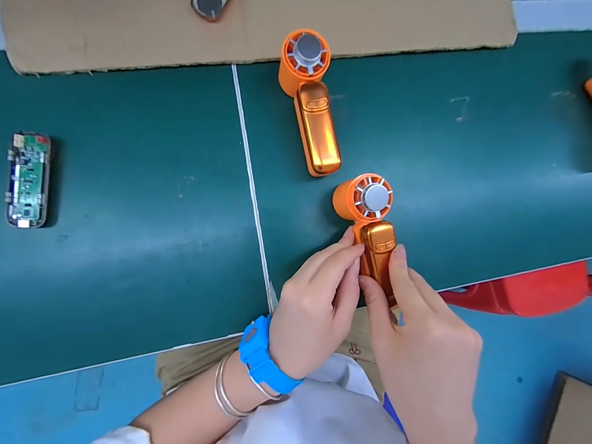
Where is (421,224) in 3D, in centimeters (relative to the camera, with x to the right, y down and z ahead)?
(14.6, 0.3, 29.2)

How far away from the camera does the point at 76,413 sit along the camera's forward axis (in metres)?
0.80

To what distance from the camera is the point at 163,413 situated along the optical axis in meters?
0.24

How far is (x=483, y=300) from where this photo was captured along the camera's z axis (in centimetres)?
70.6

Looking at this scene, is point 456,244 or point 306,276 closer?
point 306,276

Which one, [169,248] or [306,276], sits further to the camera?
[169,248]

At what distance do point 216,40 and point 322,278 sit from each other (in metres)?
0.26

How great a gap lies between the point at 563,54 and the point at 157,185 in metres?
0.53

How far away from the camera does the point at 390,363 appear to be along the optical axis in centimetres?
18.8

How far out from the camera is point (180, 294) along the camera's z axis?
241mm

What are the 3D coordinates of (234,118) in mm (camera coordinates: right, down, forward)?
(-63, -107, 259)

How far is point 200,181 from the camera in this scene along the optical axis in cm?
25.0

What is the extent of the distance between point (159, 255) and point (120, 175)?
0.276 ft

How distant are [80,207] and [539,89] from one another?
537 millimetres

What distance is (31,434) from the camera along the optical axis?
2.495ft

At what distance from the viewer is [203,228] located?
0.25m

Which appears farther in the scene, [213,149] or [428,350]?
[213,149]

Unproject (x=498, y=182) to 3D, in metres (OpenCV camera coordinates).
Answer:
(0.250, -0.048, 0.309)

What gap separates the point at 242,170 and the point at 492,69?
1.070 feet

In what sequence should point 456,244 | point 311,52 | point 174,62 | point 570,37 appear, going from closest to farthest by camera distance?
point 311,52 → point 174,62 → point 456,244 → point 570,37

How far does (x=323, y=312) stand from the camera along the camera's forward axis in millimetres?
191

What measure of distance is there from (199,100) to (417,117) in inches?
9.44

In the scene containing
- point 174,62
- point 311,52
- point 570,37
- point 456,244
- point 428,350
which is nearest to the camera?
point 428,350
